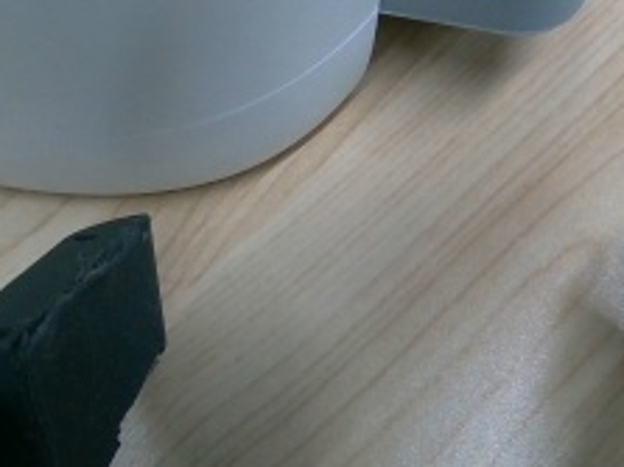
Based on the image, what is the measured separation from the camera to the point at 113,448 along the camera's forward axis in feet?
0.261

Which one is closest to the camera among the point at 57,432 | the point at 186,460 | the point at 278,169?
the point at 57,432

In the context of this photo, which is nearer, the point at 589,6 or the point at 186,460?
the point at 186,460

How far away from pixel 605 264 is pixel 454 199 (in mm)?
30

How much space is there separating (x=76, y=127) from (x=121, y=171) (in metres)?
0.012

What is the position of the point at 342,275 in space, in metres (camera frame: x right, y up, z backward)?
(0.006, -0.008, -0.108)

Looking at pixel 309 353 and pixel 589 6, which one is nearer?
pixel 309 353

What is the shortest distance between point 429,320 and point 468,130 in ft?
0.136

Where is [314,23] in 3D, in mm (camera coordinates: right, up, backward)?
(1, 32, -95)

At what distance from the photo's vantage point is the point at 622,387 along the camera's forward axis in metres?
0.096

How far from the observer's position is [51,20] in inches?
3.27

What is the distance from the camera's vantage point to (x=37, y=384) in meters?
0.065

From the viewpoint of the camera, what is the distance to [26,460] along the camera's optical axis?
0.219 feet

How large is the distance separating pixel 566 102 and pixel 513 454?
7.2cm

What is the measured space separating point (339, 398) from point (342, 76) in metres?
0.056

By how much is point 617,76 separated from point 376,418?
0.288ft

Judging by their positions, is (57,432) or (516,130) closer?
(57,432)

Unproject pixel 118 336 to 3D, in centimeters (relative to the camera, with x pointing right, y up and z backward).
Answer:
(-2.6, -1.4, -8.2)

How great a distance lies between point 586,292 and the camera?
10.4 centimetres

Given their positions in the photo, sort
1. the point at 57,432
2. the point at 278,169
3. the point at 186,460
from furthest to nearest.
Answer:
the point at 278,169, the point at 186,460, the point at 57,432

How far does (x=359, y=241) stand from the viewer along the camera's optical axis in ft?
0.364

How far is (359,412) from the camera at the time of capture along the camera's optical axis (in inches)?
3.81

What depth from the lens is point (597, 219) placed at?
0.361 ft
